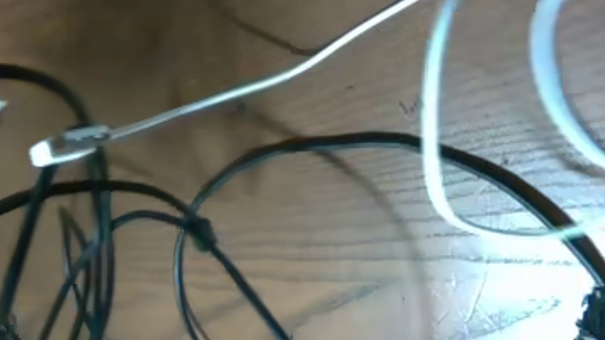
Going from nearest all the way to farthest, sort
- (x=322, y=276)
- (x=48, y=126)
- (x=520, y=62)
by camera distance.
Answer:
(x=520, y=62)
(x=322, y=276)
(x=48, y=126)

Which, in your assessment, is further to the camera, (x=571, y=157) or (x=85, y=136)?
(x=85, y=136)

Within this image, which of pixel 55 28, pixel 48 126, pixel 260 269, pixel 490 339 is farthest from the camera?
pixel 48 126

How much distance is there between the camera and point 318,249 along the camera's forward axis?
0.960ft

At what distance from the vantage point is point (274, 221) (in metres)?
0.303

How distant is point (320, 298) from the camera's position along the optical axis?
0.991ft

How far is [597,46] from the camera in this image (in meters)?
0.198

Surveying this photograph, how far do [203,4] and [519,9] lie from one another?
0.155m

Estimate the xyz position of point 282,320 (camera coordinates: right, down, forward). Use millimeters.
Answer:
(-12, 87, 322)

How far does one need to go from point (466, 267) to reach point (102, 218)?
0.826 feet

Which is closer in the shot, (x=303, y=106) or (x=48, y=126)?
(x=303, y=106)

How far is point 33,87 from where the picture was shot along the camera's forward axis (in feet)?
1.252

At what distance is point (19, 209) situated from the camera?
0.440 meters

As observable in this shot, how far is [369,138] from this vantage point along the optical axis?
0.843ft

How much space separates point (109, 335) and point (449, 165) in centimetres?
31.0

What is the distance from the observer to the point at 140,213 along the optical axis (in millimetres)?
360

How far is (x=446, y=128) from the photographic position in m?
0.236

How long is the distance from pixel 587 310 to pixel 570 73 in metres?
0.095

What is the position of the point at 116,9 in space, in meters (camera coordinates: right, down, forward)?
(-0.109, -0.094, 0.316)

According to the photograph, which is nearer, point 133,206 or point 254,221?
point 254,221

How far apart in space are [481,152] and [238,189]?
0.446ft

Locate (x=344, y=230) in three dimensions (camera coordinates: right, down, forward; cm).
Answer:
(2.1, 3.0, 28.0)

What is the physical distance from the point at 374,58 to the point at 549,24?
7.1 centimetres
